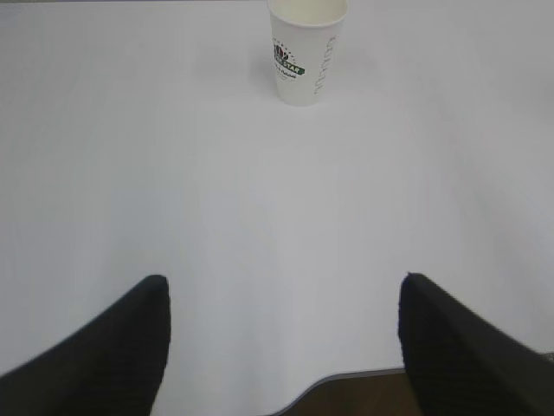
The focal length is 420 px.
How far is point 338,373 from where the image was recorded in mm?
332

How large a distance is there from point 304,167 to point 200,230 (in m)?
0.133

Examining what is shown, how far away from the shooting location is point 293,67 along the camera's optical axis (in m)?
0.476

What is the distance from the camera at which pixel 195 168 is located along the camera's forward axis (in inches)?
17.91

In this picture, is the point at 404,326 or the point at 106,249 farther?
the point at 106,249

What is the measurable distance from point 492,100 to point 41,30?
0.614 metres

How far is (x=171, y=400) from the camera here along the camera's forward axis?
31.5 centimetres

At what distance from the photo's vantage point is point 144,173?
1.468 feet

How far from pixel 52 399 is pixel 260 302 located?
30.8 centimetres

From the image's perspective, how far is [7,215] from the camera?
16.04 inches

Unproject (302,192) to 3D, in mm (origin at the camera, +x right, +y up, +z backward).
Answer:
(26, 1, -442)

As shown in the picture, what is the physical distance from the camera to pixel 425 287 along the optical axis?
106 millimetres

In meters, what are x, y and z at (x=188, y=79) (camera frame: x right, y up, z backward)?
(-0.114, 0.147, -0.547)

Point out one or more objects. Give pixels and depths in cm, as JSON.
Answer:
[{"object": "paper cup", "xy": [306, 52], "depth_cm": 45.5}]

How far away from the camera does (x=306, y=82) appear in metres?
0.495

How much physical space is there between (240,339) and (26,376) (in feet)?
0.947

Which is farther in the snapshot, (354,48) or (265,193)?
(354,48)
